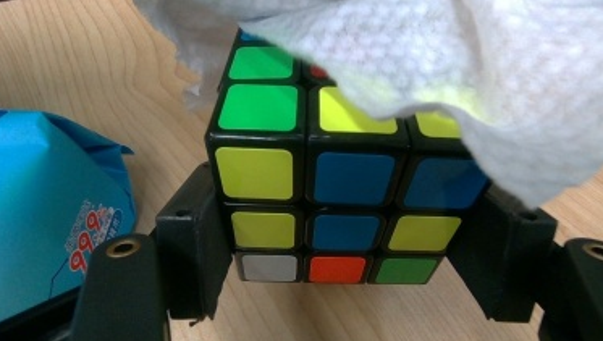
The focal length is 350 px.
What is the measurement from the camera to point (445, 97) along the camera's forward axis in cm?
6.8

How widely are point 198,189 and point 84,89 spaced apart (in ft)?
0.567

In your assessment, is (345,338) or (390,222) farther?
(345,338)

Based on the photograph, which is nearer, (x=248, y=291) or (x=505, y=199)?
(x=505, y=199)

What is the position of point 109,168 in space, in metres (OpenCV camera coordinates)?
(-0.079, -0.001, 0.143)

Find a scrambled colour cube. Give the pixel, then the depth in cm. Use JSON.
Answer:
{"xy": [335, 183], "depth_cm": 7.0}

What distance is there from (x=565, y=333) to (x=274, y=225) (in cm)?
5.8

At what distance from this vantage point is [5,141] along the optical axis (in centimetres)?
9.6

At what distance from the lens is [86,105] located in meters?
0.196

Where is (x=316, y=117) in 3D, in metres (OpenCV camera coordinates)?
(0.003, -0.010, 0.066)

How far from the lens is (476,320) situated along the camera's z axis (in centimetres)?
13.4

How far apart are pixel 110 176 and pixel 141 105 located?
2.73 inches

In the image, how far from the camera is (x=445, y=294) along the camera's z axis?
139mm

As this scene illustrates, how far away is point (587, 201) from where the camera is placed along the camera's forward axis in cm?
16.5

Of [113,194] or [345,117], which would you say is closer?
[345,117]

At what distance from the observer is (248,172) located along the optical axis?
0.068m

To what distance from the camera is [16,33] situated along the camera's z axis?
235 mm
